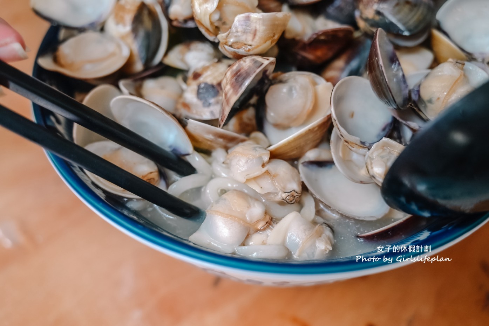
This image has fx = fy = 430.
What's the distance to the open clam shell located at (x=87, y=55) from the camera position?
19.4 cm
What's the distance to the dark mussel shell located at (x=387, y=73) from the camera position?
15.6 cm
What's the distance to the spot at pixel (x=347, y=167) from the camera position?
16.9 cm
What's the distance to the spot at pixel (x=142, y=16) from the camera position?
19.2 cm
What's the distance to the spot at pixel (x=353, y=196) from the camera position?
17.2 cm
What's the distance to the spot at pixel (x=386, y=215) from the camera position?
16.9 cm
